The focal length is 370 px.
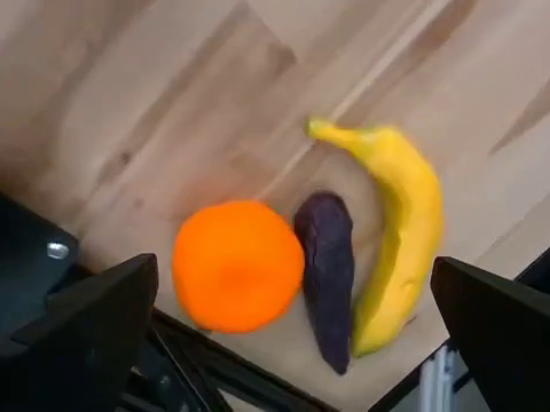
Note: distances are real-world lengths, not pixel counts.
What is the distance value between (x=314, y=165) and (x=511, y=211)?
18.7 cm

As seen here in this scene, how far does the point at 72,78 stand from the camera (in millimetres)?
194

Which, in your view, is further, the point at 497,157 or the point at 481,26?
the point at 497,157

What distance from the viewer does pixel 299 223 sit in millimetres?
256

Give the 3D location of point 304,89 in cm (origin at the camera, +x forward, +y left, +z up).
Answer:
(23.0, -1.8, 7.2)

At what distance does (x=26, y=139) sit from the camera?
7.83 inches

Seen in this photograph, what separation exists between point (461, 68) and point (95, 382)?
0.893 feet

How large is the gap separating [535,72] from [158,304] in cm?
31.6

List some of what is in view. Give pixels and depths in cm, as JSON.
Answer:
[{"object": "purple eggplant", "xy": [328, 275], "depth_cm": 25.4}, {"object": "yellow banana", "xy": [394, 229], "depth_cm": 25.5}]

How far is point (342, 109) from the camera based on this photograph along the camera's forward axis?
24.1 centimetres

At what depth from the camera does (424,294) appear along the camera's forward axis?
0.328 meters

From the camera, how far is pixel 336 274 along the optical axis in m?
0.256

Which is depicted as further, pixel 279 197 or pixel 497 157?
pixel 497 157

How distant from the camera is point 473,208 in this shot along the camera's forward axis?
0.302 meters

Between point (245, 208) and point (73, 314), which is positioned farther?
point (245, 208)

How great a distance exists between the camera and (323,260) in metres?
0.250

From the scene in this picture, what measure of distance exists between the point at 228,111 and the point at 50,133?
99 mm

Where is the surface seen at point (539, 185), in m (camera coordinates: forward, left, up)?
(0.310, -0.220, 0.017)
